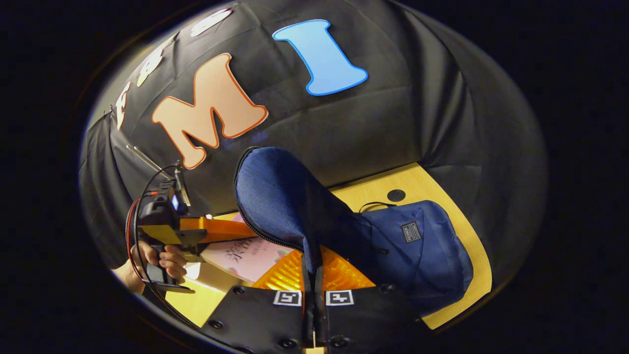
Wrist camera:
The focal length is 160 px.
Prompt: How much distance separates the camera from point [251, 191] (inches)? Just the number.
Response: 4.6

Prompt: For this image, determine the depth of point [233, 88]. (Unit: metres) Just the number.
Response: 0.312

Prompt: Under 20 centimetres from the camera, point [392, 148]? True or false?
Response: False.

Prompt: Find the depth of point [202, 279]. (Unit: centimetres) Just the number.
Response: 22.5

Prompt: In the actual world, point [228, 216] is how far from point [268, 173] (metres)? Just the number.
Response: 0.630

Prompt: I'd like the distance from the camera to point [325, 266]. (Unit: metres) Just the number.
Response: 0.102

